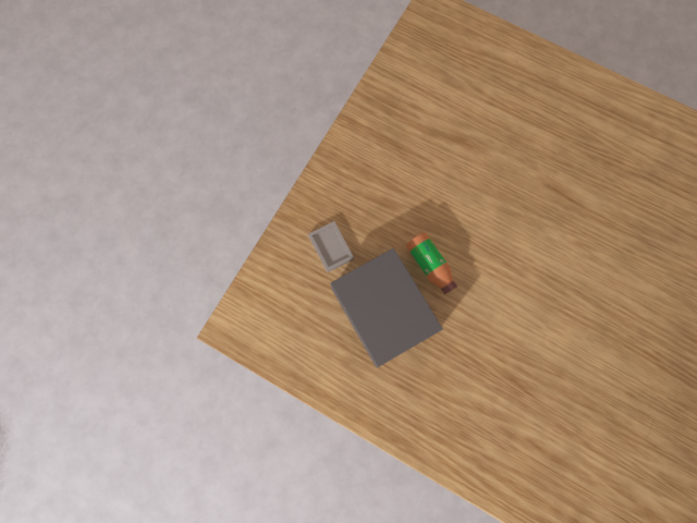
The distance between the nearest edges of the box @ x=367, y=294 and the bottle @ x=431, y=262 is 1.3 inches.
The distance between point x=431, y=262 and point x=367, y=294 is 5.6 inches.
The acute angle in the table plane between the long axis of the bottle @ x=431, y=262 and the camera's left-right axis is 57 degrees.
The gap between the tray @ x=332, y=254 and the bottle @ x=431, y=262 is 4.2 inches.
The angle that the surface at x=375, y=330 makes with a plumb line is 90 degrees.
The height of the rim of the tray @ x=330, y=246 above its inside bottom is 0.3 inches.
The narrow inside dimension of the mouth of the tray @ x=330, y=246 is 1.9 inches.
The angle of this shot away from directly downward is 13 degrees.
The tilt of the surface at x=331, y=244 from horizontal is 0 degrees.
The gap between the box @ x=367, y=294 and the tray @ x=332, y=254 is 1.2 inches.
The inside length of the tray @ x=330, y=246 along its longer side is 2.9 inches.
